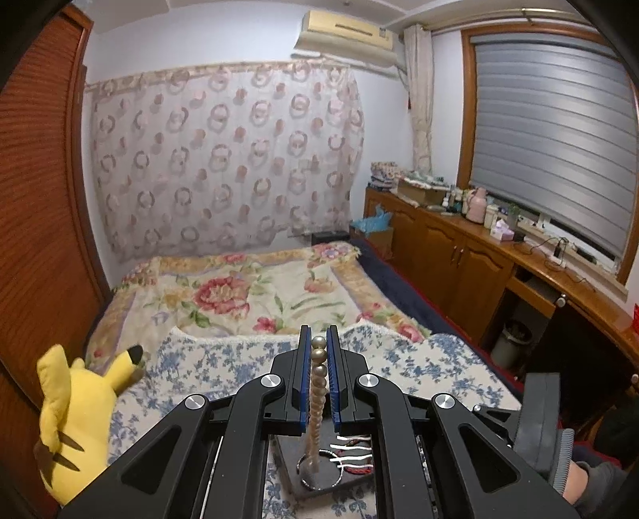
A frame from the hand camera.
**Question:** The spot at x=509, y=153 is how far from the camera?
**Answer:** 1.206 meters.

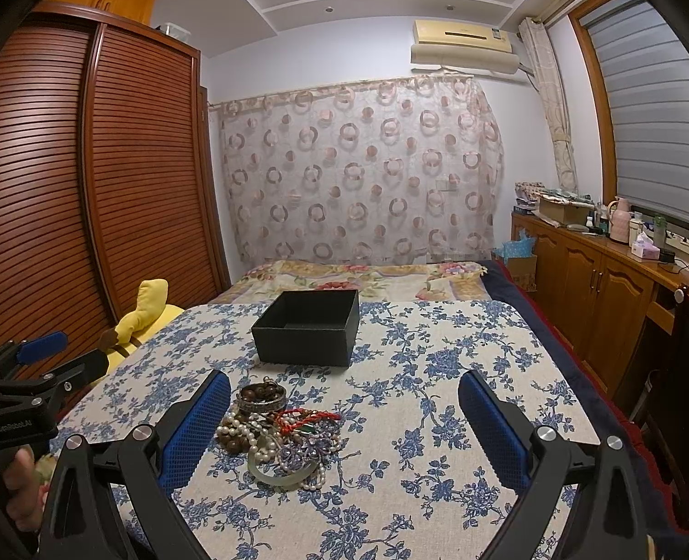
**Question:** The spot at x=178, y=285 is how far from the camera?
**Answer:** 1.134 meters.

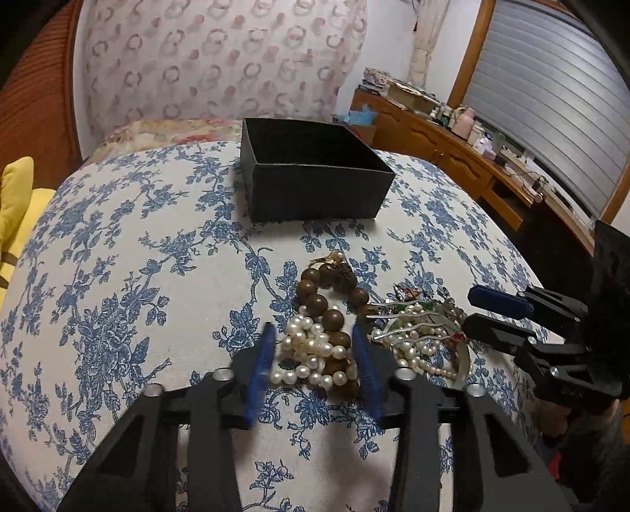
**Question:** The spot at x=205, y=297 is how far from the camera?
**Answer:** 0.146 meters.

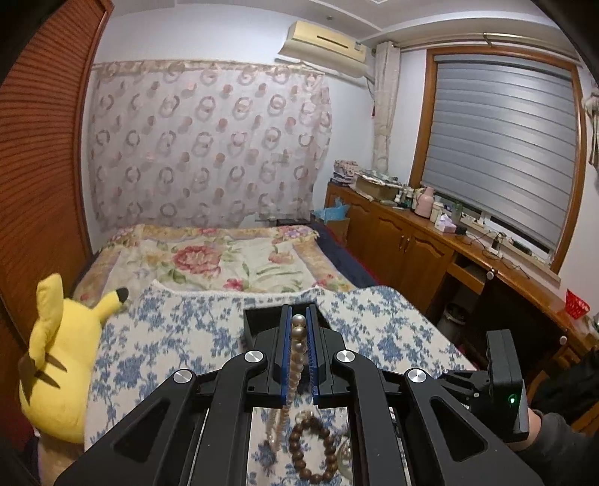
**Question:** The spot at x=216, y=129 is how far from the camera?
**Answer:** 1.683 meters.

